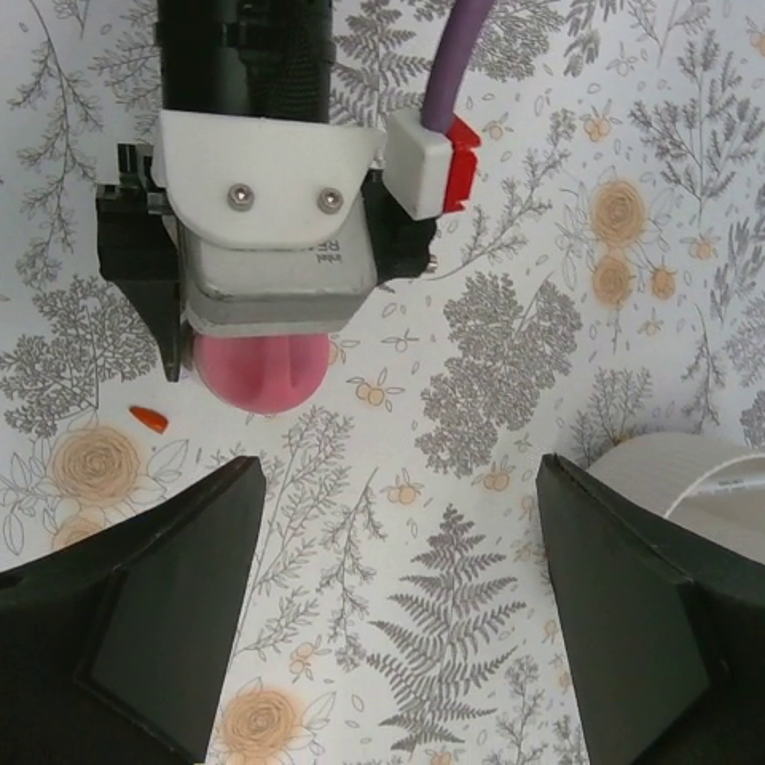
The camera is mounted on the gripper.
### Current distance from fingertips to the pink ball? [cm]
9.1cm

